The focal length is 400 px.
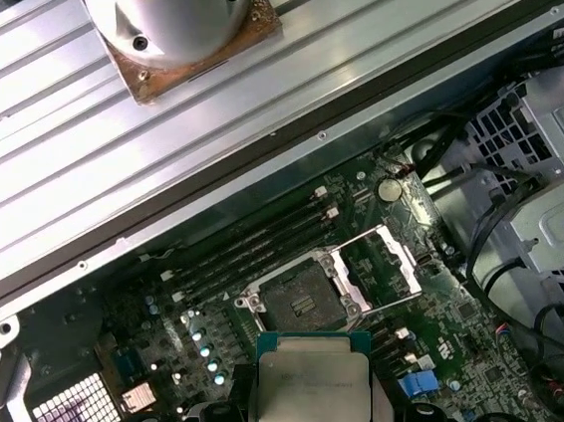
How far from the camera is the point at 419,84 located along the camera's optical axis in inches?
7.93

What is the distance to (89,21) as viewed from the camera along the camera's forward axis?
1.302 ft

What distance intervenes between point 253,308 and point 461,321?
17.9cm

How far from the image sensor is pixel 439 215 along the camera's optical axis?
342 millimetres

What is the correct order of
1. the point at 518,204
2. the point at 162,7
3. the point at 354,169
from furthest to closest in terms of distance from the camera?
1. the point at 354,169
2. the point at 162,7
3. the point at 518,204

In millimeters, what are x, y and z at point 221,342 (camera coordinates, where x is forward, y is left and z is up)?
(336, 52, -113)

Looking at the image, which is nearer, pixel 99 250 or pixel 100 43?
pixel 99 250

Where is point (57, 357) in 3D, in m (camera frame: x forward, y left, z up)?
(0.245, 0.140, -0.092)

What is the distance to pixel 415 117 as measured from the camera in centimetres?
32.5

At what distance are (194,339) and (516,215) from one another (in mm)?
263

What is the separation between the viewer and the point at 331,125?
20.1 centimetres

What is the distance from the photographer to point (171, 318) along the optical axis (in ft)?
1.12

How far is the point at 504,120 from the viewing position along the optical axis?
0.30m

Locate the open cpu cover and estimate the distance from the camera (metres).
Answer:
(378, 266), 0.340 metres

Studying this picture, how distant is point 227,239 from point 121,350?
0.13 meters

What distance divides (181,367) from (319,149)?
0.23m

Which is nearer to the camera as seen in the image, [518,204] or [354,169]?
[518,204]

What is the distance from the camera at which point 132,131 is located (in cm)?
38.0
